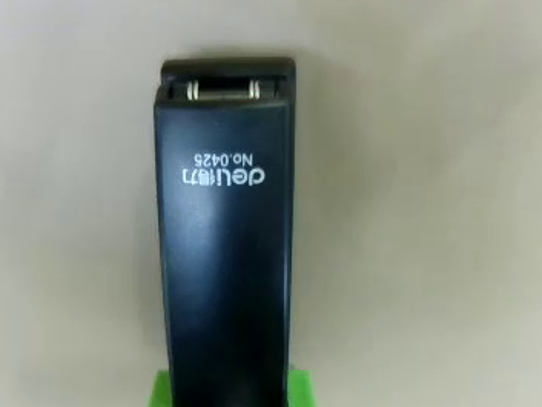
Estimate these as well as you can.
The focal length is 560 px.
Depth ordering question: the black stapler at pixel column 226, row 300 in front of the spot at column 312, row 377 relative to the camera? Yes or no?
Yes
